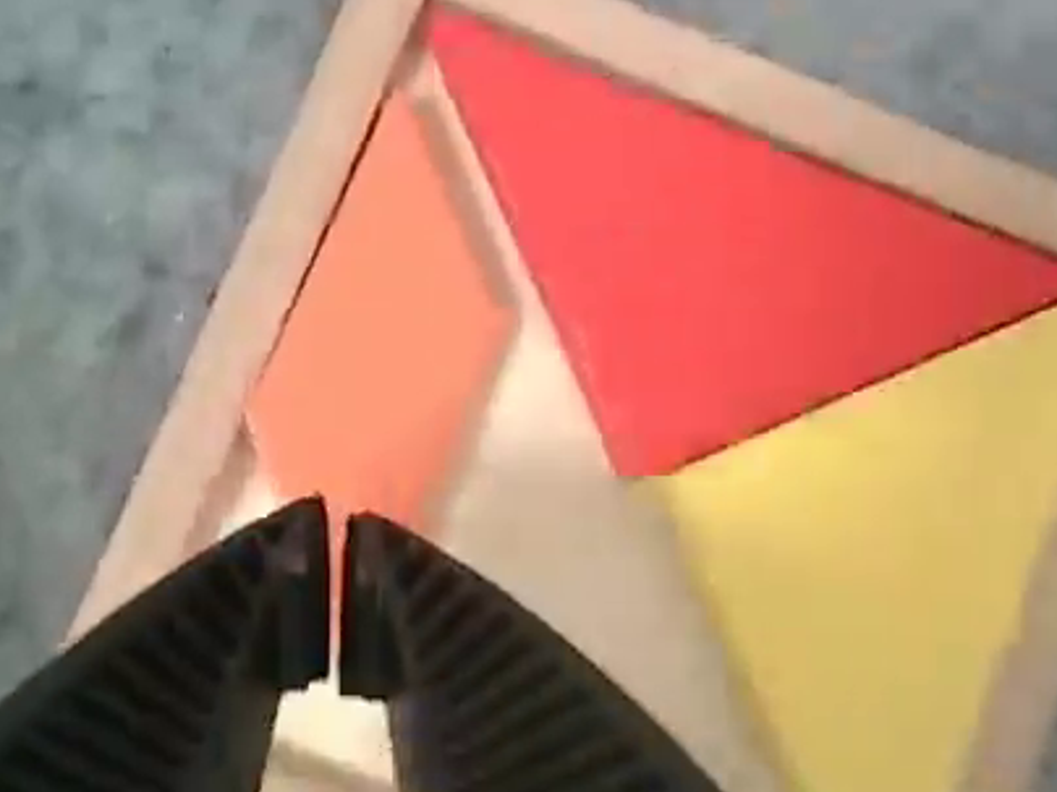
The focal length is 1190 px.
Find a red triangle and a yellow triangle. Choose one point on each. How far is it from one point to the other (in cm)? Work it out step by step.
Red triangle: at (733, 283), depth ≈ 16.3 cm
Yellow triangle: at (859, 544), depth ≈ 15.9 cm
Gap in the image plane ≈ 3.8 cm
Depth gap = 16.3 - 15.9 = 0.4 cm
Total distance = √(gap in the image plane² + depth gap²) = √(3.8² + 0.4²) = 3.8 cm
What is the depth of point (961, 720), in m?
0.157
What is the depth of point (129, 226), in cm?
16.8
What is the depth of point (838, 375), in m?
0.161
